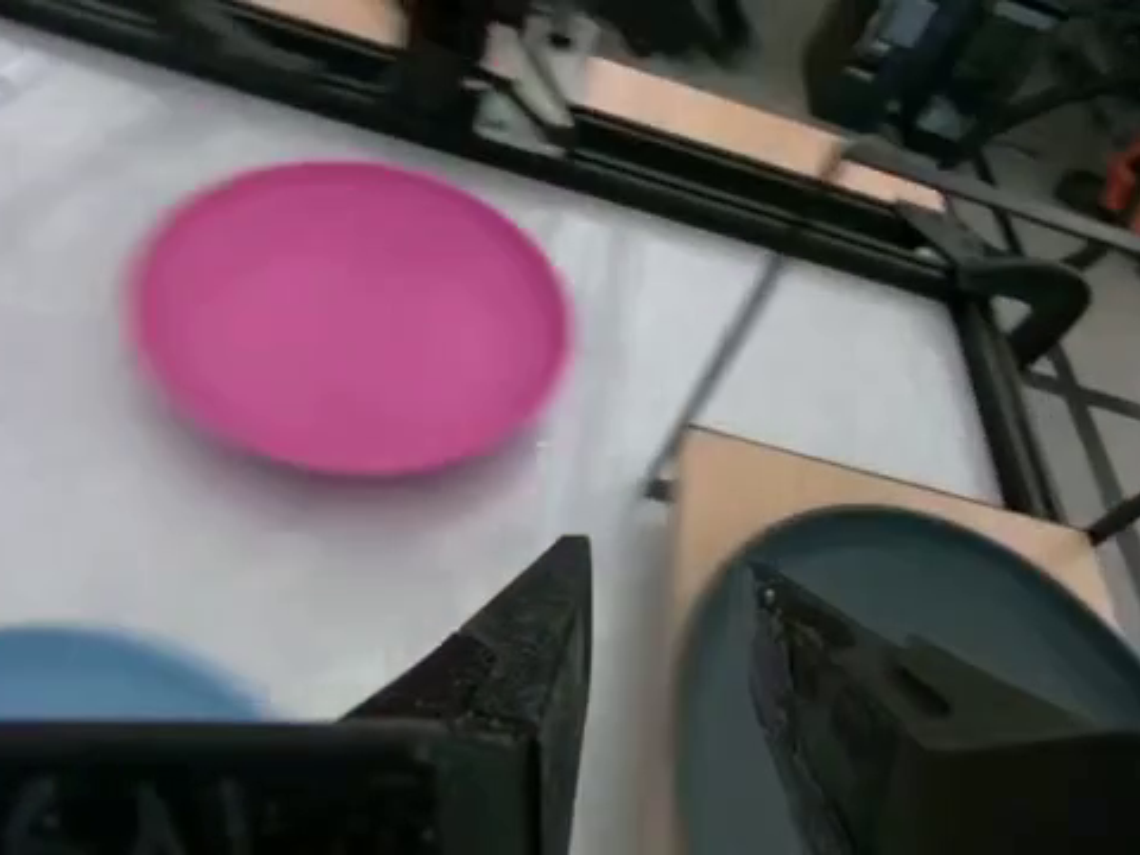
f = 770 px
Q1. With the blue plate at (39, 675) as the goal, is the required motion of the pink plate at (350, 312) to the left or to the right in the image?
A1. left

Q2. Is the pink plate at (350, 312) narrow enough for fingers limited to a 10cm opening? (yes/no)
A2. no

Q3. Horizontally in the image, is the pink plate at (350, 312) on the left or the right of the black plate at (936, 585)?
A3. left

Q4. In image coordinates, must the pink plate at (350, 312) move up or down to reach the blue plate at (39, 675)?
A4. down

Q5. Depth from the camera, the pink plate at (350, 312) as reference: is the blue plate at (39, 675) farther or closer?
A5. closer

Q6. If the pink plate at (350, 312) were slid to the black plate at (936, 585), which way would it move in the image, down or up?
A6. down

